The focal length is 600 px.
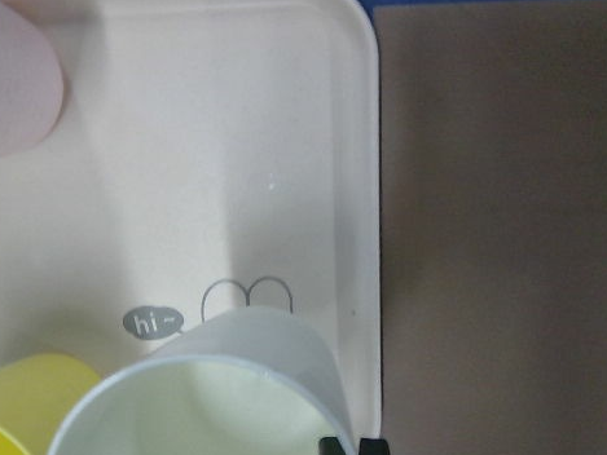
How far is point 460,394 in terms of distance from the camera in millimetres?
274

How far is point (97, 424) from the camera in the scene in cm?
16.6

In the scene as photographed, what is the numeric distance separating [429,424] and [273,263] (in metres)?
0.106

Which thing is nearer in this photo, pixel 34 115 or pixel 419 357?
pixel 34 115

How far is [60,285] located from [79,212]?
0.035 meters

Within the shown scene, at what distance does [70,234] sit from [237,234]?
0.075 metres

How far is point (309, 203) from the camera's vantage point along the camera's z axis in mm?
262

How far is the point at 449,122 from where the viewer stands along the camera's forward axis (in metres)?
0.254

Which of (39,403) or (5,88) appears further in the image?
(39,403)

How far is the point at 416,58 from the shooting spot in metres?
0.251

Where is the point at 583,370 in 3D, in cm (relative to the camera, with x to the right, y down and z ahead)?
(12.7, 6.5, 26.8)

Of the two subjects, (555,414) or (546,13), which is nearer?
(546,13)

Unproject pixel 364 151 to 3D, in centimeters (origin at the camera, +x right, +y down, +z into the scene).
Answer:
(2.6, -3.2, 25.5)

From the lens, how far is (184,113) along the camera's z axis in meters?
0.259

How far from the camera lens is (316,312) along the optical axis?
270mm

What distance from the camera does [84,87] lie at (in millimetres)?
260

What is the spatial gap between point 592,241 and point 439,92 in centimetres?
9.3

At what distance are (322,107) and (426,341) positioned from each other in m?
0.114

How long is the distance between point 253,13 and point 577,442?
9.50 inches

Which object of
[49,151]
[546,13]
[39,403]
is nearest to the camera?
[39,403]

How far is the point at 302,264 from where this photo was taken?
0.874 ft

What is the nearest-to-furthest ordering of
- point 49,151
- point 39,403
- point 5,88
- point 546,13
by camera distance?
point 5,88
point 39,403
point 546,13
point 49,151

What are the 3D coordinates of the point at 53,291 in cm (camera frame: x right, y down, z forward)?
(-11.4, 2.9, 27.6)
